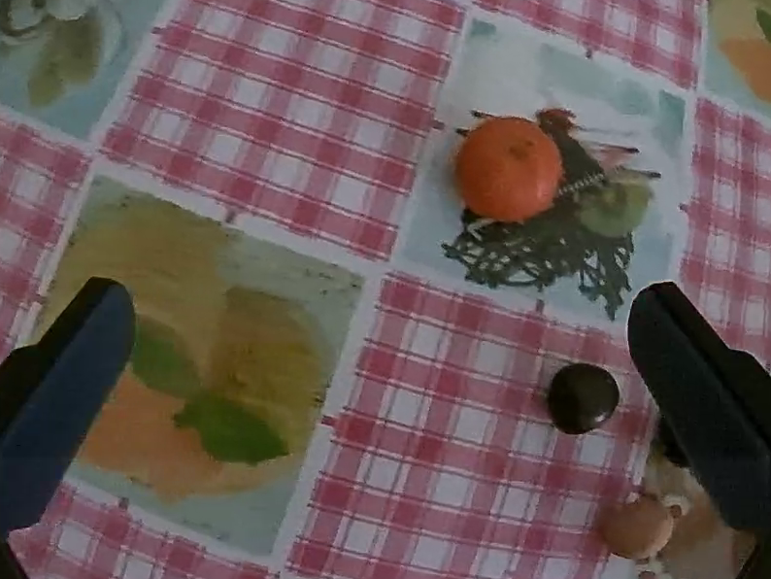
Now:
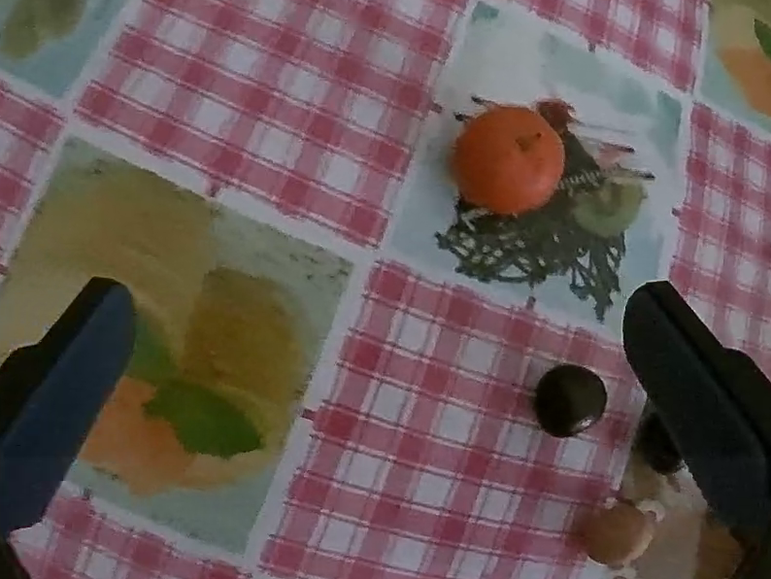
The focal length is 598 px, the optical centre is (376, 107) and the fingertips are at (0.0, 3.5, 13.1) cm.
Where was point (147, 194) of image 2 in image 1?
[169, 224]
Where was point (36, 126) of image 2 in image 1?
[65, 168]
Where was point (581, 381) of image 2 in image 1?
[590, 380]
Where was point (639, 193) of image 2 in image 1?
[645, 192]
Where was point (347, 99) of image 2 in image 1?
[351, 123]
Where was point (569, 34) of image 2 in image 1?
[566, 42]
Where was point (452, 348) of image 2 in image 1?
[465, 352]
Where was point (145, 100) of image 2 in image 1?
[163, 137]
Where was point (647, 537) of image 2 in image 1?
[667, 532]
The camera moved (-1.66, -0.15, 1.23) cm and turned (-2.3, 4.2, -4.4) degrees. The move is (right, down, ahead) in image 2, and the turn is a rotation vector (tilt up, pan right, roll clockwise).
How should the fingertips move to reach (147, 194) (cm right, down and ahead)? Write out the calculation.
In image 1: (169, 224)
Lens distortion: small
Corrected for the turn = (169, 224) rotated by (2.3, -4.2, 4.4) degrees = (112, 184)
Shift in x = 112 − 147 = -35 px
Pixels from centre = 112 − 376 = -264 px
Depth = (focal length × move right − pixels from centre × move ahead) / shift = (598 × (-1.66) − (-264) × 1.23) / (-35) = (-992.68 − (-324.72)) / (-35) = -667.96 / (-35) = 19.1 cm
Right of the camera ≈ -7.8 cm
Down from the camera ≈ 3.0 cm
From the fingertips = (right, down, depth) − fingertips = (-7.8, 3.0, 19.1) − (0.0, 3.5, 13.1) = (-7.8, -0.5, 6.0) cm
If I closed now, would that point be between the fingertips? no
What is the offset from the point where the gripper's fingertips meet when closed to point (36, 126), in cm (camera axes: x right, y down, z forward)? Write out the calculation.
In image 1: (65, 168)
Lens distortion: too large to triangulate
Depth by eye ≈ 19.5 cm
Right of the camera ≈ -12.5 cm
Down from the camera ≈ 0.7 cm
From the fingertips = (right, down, depth) − fingertips = (-12.5, 0.7, 19.5) − (0.0, 3.5, 13.1) = (-12.5, -2.8, 6.4) cm
If I closed now, would that point be between the fingertips? no
